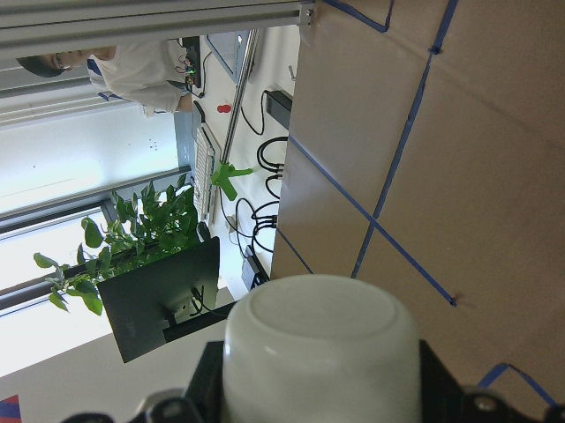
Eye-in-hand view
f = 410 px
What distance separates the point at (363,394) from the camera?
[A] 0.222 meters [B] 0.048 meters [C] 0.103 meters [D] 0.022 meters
C
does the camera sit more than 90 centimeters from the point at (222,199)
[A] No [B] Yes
B
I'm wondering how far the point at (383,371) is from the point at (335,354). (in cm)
1.4 centimeters
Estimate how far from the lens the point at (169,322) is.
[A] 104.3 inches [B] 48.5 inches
B
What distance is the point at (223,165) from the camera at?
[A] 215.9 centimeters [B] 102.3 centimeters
B
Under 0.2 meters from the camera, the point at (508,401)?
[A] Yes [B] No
B
